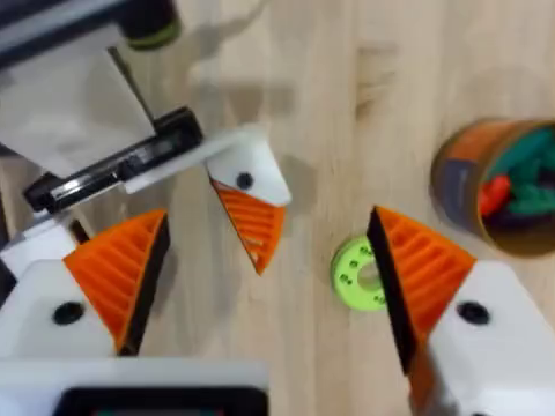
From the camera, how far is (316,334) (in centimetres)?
51.5

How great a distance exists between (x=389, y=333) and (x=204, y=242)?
0.26m

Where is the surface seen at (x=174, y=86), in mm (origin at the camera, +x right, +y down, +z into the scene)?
(-100, -118, 404)

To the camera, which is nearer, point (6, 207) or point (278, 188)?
point (278, 188)

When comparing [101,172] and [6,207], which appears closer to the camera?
[101,172]

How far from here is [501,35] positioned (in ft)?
1.49

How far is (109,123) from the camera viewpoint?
0.615ft

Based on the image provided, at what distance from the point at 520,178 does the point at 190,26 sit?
1.161 ft

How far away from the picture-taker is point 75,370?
114 millimetres

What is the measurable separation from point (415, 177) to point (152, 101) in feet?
0.97

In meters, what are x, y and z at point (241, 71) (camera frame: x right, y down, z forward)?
(-0.036, -0.135, 0.412)

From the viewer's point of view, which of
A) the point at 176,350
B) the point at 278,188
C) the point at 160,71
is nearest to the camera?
the point at 278,188

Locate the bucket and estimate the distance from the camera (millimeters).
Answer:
(520,190), 425 millimeters

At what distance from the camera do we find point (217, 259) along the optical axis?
0.46 m

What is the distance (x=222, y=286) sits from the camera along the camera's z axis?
473 millimetres

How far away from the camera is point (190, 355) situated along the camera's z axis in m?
0.49

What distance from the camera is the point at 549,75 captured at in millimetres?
480

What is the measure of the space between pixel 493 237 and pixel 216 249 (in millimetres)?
293
